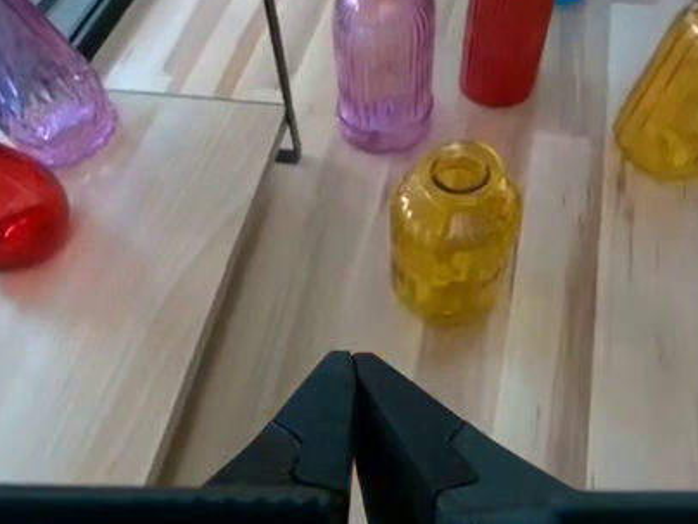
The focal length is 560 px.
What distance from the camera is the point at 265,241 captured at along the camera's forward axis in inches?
13.90

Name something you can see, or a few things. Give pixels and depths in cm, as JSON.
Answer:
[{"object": "pink vase", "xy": [26, 68], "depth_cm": 29.7}]

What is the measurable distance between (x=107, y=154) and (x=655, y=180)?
339 mm

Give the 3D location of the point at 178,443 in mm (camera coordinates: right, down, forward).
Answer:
(-90, 96, 285)

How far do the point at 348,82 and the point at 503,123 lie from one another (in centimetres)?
11.4

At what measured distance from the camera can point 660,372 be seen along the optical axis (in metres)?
0.293

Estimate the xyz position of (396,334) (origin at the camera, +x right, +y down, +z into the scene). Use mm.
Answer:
(26, 40, 313)

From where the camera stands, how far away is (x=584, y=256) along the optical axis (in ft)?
1.090

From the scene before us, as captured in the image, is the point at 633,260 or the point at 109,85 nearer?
the point at 633,260

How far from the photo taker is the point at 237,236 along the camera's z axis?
303 mm

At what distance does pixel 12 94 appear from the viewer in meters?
0.300

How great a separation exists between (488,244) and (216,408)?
0.537ft

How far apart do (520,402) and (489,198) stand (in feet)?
0.363

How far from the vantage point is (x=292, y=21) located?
47.3 cm

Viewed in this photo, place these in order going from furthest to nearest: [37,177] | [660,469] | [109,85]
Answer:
[109,85] → [37,177] → [660,469]

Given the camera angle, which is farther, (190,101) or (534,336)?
(190,101)

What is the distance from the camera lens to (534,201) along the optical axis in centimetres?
35.5

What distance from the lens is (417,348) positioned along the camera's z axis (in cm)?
30.8
